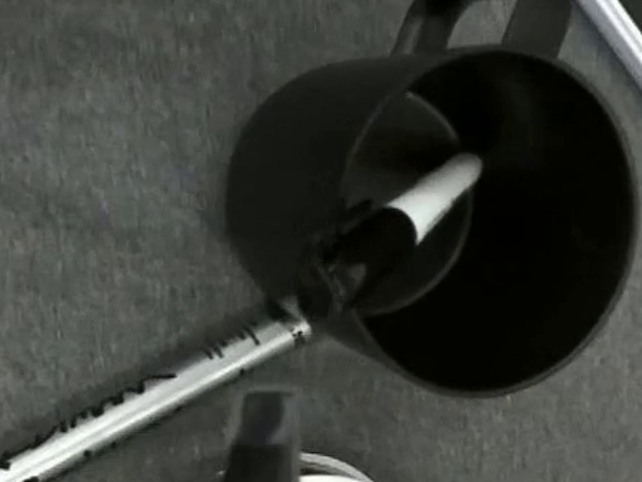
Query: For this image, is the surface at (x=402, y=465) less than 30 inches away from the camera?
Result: yes
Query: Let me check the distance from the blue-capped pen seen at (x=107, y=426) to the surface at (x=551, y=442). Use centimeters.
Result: About 16.4 centimeters, straight-line.
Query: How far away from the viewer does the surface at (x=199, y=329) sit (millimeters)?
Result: I'd estimate 327 millimeters.
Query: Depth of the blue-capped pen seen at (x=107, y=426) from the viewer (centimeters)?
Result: About 31.0 centimeters.
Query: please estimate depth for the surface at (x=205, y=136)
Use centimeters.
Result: Approximately 32.0 centimeters.
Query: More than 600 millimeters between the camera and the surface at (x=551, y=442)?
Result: no
